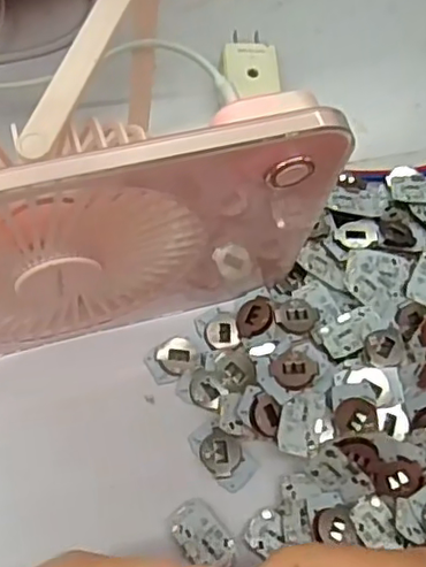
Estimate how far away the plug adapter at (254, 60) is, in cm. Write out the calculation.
Endpoints: (256, 30), (256, 96)
True size ≈ 3.8 cm
Size in pixels = 96 − 30 = 66 px
Focal length ≈ 690 px
Depth = focal length × true size ÷ size in pixels = 690 × 3.8 ÷ 66 = 39.7 cm
